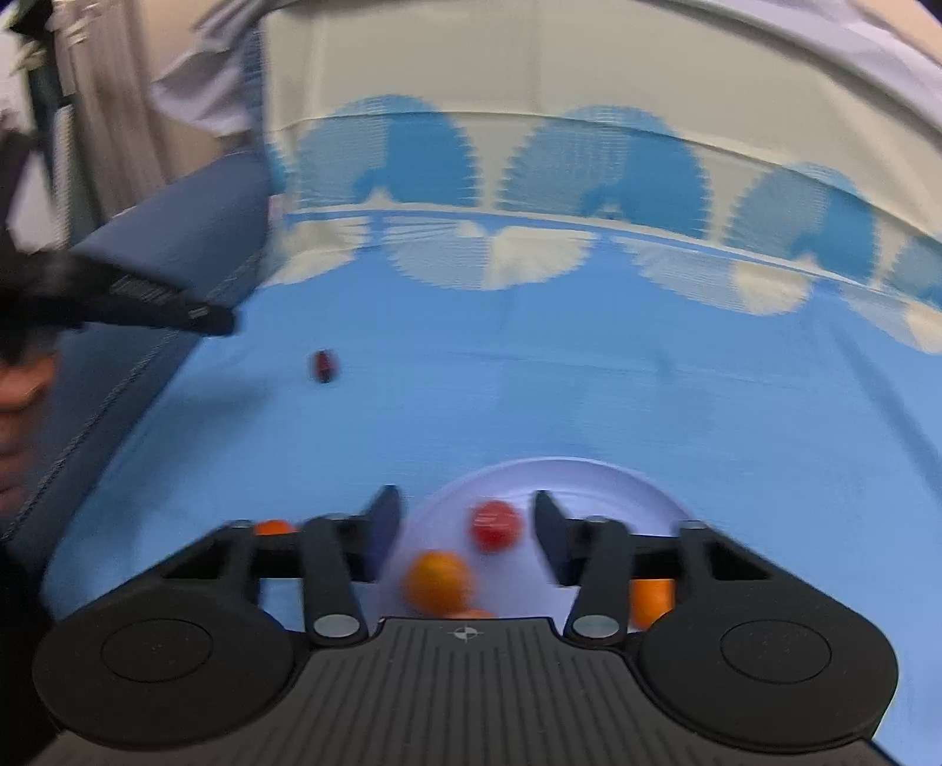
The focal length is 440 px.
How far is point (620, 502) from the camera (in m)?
0.265
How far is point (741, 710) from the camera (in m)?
0.035
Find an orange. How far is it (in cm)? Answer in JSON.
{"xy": [440, 581], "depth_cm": 21.7}
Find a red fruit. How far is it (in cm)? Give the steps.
Pixel: (495, 519)
Edges: (497, 500), (497, 551)
Size in pixels = 551 − 500 = 51 px
Physical size ≈ 3.1 cm
Depth = focal length × physical size ÷ size in pixels = 440 × 3.1 ÷ 51 = 26.7 cm
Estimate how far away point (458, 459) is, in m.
0.325
